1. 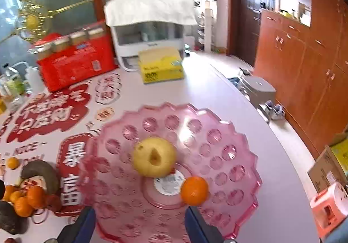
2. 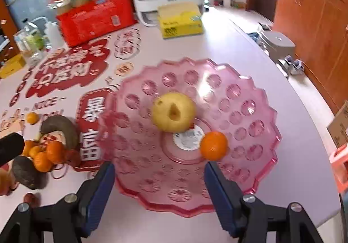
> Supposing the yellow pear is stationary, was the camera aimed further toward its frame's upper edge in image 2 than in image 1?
No.
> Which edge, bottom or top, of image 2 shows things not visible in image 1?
Bottom.
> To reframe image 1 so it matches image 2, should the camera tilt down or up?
Down.
